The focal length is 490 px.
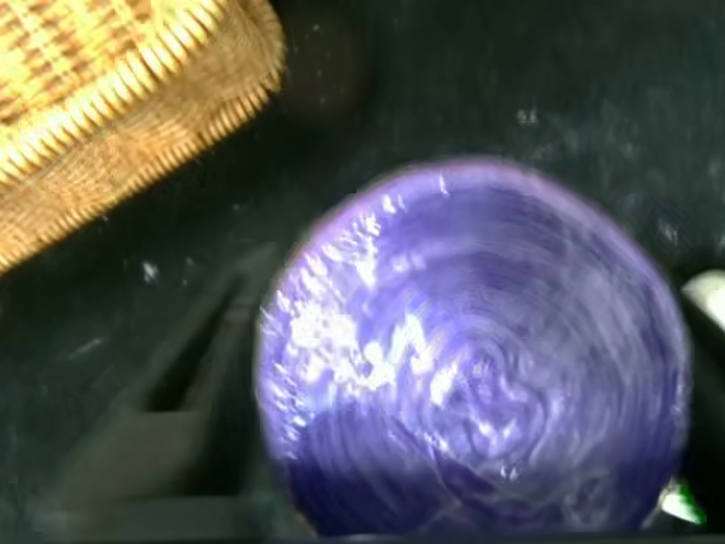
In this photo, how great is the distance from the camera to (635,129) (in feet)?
0.540

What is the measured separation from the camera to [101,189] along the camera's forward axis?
0.160 meters

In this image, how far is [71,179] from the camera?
0.466ft

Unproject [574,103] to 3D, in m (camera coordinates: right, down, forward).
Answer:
(0.074, -0.059, 0.164)

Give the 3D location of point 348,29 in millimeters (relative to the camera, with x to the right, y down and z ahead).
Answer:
(-5, -83, 166)

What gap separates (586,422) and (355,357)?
32mm

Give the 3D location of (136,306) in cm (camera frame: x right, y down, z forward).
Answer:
(-8.3, 1.2, 18.5)

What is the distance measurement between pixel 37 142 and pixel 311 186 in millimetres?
84

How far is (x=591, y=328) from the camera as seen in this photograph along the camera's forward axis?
0.062m

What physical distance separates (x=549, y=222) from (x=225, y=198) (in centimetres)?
13.7

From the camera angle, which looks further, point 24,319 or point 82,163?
point 24,319

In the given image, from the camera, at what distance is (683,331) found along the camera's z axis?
0.208ft

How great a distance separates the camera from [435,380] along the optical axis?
0.063m

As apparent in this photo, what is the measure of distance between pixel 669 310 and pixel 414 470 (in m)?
0.040

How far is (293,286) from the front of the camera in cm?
6.5

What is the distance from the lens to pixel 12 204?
13.6cm

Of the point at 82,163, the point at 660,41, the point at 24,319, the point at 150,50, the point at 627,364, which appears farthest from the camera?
the point at 24,319

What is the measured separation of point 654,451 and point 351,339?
4.4 cm

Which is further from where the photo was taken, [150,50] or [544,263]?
[150,50]

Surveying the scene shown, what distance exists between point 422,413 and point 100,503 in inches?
1.66

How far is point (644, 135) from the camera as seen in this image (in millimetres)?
165

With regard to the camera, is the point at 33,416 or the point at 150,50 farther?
the point at 33,416

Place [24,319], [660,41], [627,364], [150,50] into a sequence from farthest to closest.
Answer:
[24,319], [660,41], [150,50], [627,364]
